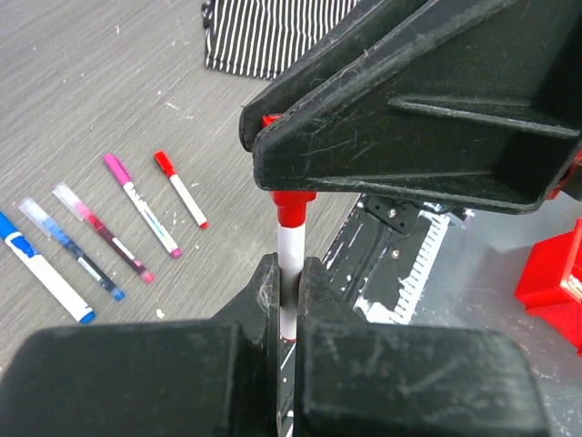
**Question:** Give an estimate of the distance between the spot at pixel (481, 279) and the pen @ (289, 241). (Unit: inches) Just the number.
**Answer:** 17.8

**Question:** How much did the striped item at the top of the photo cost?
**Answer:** Can't tell from the photo.

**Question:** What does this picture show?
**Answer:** A black gripper holds a white marker with a red end, above a grey wood-look surface where several colourful pens and markers lie in a row near a black-and-white striped item.

